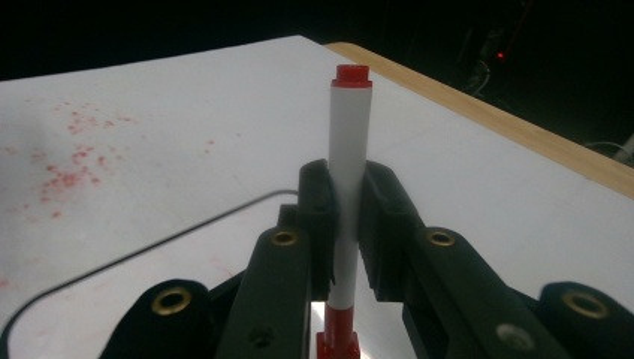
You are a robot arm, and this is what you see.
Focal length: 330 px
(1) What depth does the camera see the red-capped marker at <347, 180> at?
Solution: around 9.3 cm
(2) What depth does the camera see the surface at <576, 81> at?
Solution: around 136.1 cm
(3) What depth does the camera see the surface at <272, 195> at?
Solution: around 21.6 cm
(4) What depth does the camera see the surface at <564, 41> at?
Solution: around 139.1 cm
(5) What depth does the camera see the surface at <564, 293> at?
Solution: around 5.7 cm
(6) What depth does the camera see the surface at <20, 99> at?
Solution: around 28.6 cm
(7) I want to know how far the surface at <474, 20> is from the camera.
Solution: around 145.3 cm
